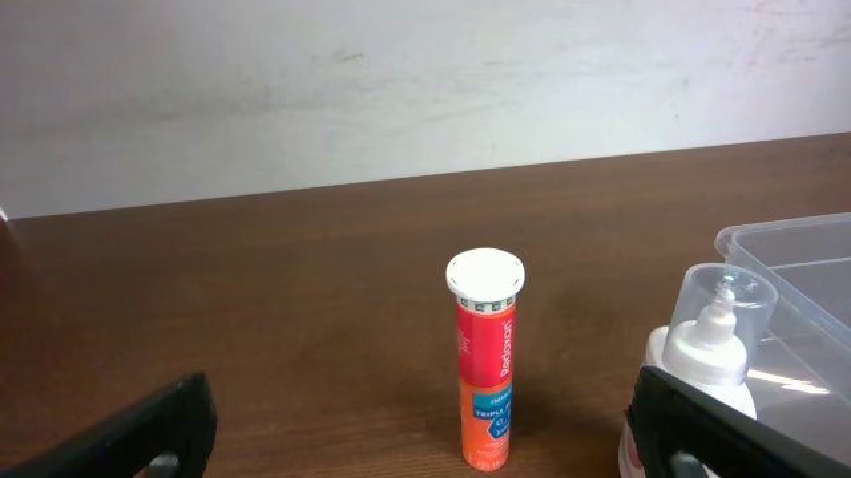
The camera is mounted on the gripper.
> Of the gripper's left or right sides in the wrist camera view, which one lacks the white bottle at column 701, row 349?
left
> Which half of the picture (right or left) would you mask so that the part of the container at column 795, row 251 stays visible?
left
